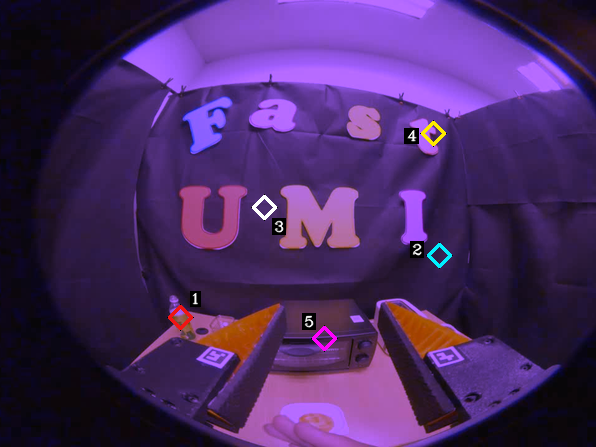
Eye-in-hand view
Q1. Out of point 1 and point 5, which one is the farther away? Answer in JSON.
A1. {"value": "point 1"}

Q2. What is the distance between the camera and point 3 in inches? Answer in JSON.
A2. {"value_in": 31.8}

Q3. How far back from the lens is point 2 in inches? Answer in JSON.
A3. {"value_in": 31.7}

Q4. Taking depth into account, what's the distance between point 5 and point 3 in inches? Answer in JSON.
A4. {"value_in": 23.2}

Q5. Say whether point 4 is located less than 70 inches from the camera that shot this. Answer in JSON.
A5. {"value": true}

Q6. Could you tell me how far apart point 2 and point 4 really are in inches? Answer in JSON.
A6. {"value_in": 30.0}

